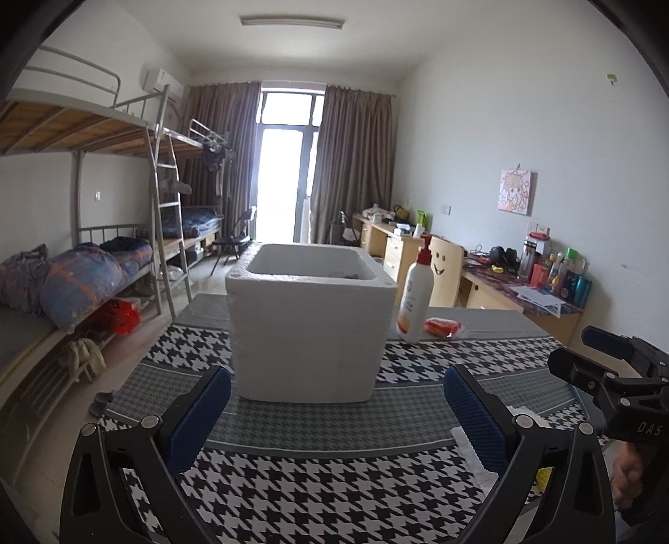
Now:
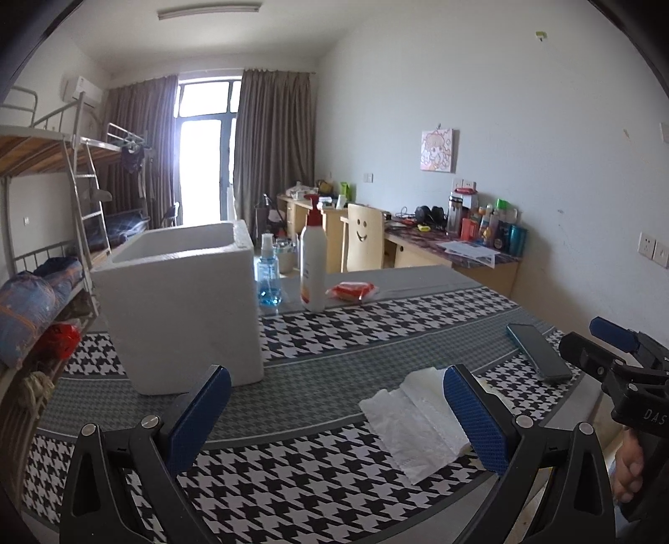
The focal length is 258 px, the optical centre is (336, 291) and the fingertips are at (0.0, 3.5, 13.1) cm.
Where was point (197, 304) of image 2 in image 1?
[337, 328]
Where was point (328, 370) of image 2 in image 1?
[425, 398]
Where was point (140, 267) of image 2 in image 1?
[284, 283]
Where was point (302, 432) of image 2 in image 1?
[405, 450]
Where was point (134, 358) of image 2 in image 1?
[251, 364]
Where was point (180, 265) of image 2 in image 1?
[327, 290]
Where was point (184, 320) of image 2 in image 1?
[320, 340]
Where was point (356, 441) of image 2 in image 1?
[447, 461]
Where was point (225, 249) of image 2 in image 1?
[372, 283]
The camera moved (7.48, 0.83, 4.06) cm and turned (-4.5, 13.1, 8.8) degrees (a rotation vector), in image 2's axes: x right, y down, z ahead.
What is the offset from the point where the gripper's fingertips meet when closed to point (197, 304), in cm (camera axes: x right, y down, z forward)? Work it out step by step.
Same point in image 1: (337, 328)
Lens distortion: too large to triangulate
Depth ~ 21.2 cm
Right of the camera ~ -12.8 cm
Down from the camera ~ 1.2 cm
Offset = (right, down, depth) - fingertips = (-12.8, 1.2, 21.2) - (0.0, 3.5, 13.1) = (-12.8, -2.3, 8.1) cm
Would the fingertips close on that exact spot? no
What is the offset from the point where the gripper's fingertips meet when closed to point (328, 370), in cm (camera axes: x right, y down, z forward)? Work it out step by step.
Same point in image 1: (425, 398)
Lens distortion: too large to triangulate
Depth ~ 30.9 cm
Right of the camera ~ -1.1 cm
Down from the camera ~ 9.8 cm
Offset = (right, down, depth) - fingertips = (-1.1, 9.8, 30.9) - (0.0, 3.5, 13.1) = (-1.1, 6.3, 17.8) cm
Would the fingertips close on that exact spot? no
